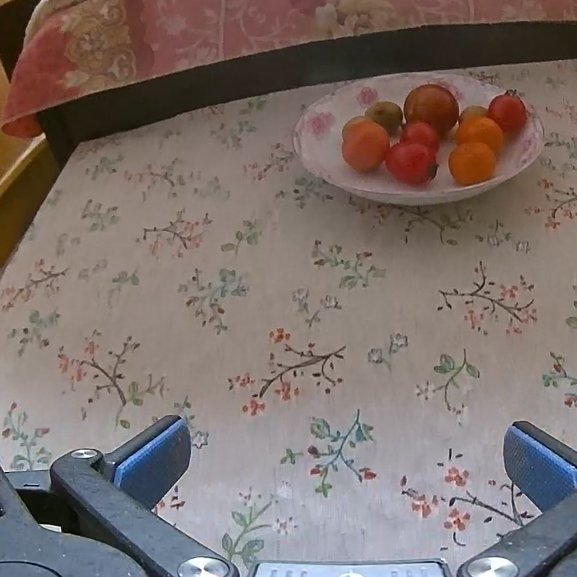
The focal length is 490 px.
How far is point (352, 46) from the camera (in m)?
0.43
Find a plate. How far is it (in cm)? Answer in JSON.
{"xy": [317, 133], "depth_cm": 36.0}
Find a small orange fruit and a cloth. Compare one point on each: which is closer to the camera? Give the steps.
Small orange fruit: at (364, 148), depth ≈ 32.5 cm
Cloth: at (350, 356), depth ≈ 25.2 cm
Depths: 25.2 < 32.5
Closer to the camera: cloth
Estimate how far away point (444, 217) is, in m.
0.31
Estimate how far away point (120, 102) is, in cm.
43.5
